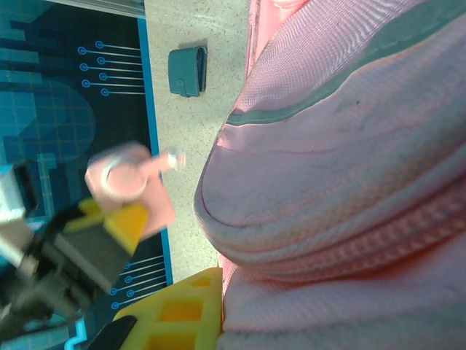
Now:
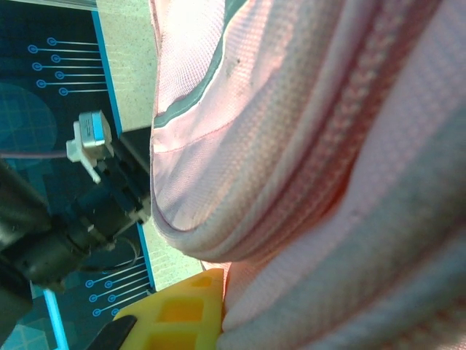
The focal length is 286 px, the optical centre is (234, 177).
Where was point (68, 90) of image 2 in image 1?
[109, 91]
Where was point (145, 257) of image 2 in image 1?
[165, 256]
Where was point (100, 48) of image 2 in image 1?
[143, 54]
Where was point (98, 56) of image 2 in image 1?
[139, 61]
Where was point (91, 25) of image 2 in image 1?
[136, 31]
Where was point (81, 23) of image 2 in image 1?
[128, 29]
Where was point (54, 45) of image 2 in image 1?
[101, 48]
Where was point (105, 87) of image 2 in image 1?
[142, 90]
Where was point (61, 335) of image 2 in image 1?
[81, 323]
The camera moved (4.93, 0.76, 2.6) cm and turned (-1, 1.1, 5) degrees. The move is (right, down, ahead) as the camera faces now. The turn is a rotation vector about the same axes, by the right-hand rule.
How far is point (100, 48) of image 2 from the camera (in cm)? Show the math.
Same point in image 1: (143, 54)
Lens distortion: small
Corrected for the turn = (143, 54) rotated by (1, -1.1, -5) degrees = (125, 56)
Shift in x = 125 - 100 = 25 px
Pixels from centre = 125 - 234 = -109 px
Depth = (focal length * move right - pixels from centre * move ahead) / shift = (286 * 4.93 - (-109) * 2.6) / 25 = (1409.98 - (-283.4)) / 25 = 1693.38 / 25 = 67.7 cm
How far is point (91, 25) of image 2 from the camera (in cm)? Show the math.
Same point in image 1: (136, 31)
Lens distortion: small
Corrected for the turn = (136, 31) rotated by (1, -1.1, -5) degrees = (116, 33)
Shift in x = 116 - 91 = 25 px
Pixels from centre = 116 - 234 = -118 px
Depth = (focal length * move right - pixels from centre * move ahead) / shift = (286 * 4.93 - (-118) * 2.6) / 25 = (1409.98 - (-306.8)) / 25 = 1716.78 / 25 = 68.7 cm
